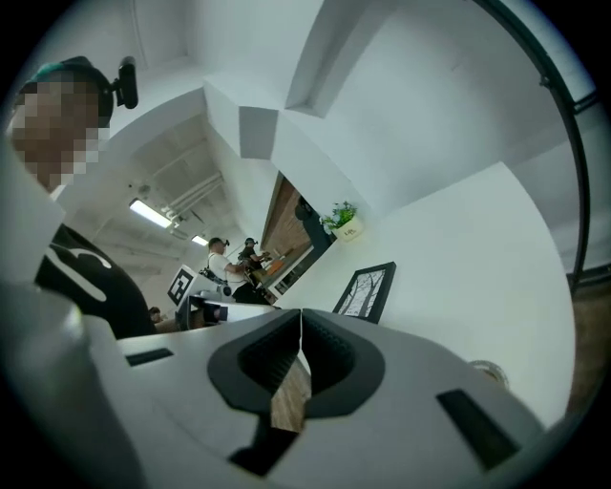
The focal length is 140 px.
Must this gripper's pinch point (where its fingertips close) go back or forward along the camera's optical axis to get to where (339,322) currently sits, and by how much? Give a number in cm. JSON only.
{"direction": "back", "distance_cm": 2.4}

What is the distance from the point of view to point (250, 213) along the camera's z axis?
2765 mm

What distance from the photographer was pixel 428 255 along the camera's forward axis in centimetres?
22.7

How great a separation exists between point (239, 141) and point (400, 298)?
1049 mm

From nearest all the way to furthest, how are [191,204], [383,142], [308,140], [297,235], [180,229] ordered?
1. [383,142]
2. [308,140]
3. [297,235]
4. [191,204]
5. [180,229]

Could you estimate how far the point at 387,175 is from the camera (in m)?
0.608

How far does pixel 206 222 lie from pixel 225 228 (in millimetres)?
975

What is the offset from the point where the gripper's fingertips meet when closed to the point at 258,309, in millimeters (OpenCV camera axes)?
(-51, 31, 56)

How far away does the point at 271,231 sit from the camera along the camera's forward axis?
9.813 ft

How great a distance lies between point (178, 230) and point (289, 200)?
11.101ft

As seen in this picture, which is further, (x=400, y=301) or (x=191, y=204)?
(x=191, y=204)

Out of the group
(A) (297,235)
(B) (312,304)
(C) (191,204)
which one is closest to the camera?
(B) (312,304)

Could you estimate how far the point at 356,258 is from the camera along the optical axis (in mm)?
460

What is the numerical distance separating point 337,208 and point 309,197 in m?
0.341

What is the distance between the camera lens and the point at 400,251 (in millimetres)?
308

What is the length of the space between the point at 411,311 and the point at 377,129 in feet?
2.279

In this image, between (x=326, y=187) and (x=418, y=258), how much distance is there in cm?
60.7

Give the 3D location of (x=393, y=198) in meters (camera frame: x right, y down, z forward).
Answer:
(0.444, -0.219, 0.647)

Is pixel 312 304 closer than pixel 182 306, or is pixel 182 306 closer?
pixel 182 306

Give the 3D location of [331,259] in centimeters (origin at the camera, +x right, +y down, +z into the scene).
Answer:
(11.6, 7.8, 63.1)

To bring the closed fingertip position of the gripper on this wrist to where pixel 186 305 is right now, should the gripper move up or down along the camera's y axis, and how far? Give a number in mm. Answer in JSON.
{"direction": "down", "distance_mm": 36}

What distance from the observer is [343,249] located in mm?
629

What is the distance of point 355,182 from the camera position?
60.7 cm

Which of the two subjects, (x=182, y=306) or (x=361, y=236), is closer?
(x=182, y=306)

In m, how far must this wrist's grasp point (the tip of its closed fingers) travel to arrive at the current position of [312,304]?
0.332

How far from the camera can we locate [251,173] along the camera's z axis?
1508 millimetres

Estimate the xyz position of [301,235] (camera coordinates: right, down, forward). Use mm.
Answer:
(-62, -88, 2035)
